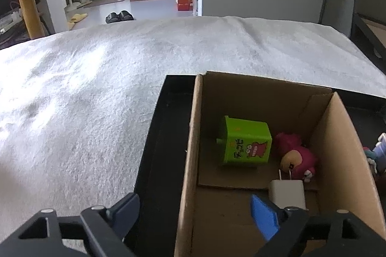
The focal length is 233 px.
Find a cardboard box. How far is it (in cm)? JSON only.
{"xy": [351, 158], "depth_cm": 18.0}
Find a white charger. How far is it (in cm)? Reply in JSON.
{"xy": [287, 192], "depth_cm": 21.9}
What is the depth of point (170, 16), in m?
1.909
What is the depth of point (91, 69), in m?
0.452
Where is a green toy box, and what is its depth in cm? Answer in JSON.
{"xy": [245, 145], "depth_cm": 23.0}
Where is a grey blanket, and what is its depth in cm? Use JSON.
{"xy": [73, 108], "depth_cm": 35.5}
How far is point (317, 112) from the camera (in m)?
0.241
